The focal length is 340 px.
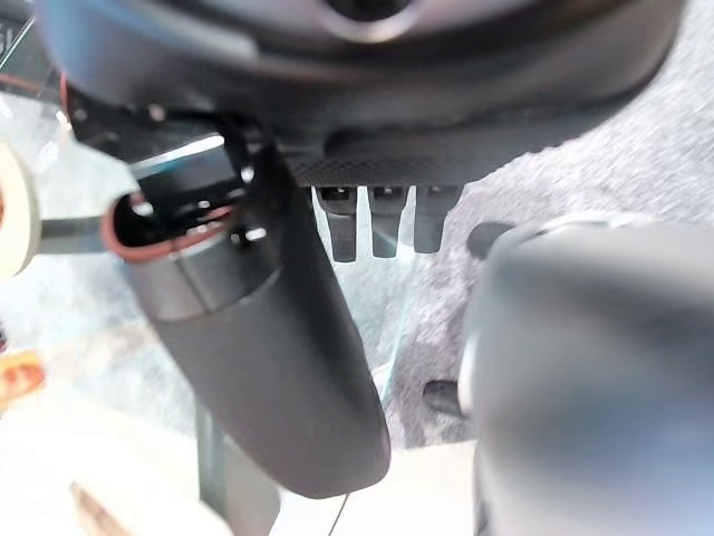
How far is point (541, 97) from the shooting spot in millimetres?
54

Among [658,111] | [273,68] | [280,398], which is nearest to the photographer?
[273,68]

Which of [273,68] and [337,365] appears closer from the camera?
[273,68]

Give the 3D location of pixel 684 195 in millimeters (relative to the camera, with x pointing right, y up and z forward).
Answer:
(477, 117, 479)

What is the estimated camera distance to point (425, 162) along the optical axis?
0.071 m

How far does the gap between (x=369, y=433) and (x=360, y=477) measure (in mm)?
15

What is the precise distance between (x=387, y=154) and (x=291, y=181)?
20 millimetres

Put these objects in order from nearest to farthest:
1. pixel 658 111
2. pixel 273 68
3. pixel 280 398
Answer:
pixel 273 68, pixel 280 398, pixel 658 111

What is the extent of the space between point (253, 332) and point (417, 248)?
9.0 centimetres

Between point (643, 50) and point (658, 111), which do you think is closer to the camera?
point (643, 50)

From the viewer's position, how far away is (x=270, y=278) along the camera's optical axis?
0.202 feet

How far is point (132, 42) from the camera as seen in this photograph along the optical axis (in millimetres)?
44

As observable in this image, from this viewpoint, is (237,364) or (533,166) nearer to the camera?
(237,364)

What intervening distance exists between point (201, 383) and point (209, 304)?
0.072ft

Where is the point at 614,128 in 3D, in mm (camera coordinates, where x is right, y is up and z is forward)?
(387, 220, 499)

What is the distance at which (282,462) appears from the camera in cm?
8.2

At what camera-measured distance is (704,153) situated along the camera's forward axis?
46.5cm

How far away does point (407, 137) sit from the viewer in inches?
2.48

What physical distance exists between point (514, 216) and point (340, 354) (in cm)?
56.8

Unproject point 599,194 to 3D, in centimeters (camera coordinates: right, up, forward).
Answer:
(37.6, 12.6, 51.5)

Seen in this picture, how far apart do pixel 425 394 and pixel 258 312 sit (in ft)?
2.107

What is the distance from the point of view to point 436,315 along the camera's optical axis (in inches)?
24.89

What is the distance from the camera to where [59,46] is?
0.046m
